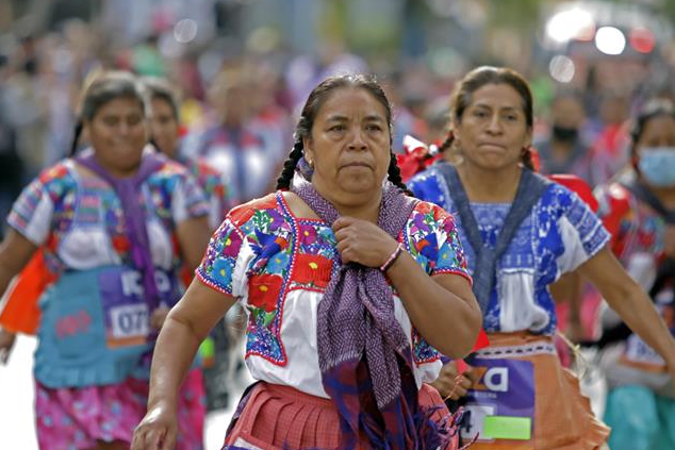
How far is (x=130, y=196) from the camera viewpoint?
527 inches

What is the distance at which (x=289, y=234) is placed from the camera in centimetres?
911

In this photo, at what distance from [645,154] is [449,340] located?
272 inches

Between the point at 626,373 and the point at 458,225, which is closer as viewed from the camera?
the point at 458,225

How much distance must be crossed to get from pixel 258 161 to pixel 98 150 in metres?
15.6

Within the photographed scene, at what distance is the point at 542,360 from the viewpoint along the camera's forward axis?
11.8 m

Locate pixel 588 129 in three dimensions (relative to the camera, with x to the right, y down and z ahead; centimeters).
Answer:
(244, -93, 3588)

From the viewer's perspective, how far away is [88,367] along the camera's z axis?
13.4 metres

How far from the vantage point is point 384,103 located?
30.6 feet

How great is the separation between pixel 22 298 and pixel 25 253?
1088mm

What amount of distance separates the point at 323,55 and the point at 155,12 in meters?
8.25

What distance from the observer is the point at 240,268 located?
9.18 m

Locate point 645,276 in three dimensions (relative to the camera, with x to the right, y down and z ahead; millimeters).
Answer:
(1310, 217, 15672)

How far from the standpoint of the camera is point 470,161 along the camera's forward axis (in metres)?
11.9

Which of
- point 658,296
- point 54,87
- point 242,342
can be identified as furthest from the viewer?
point 54,87

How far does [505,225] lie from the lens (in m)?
11.6

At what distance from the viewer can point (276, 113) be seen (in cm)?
4191

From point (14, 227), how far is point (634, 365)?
3.69 m

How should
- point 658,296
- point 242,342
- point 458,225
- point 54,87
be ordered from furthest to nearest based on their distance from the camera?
point 54,87 > point 242,342 > point 658,296 > point 458,225

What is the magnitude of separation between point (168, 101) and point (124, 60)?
29.0 meters

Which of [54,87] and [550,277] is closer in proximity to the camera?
[550,277]

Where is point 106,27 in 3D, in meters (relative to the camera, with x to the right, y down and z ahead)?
(-3.87, -3.32, 61.77)

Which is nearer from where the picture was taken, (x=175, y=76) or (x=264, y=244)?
(x=264, y=244)
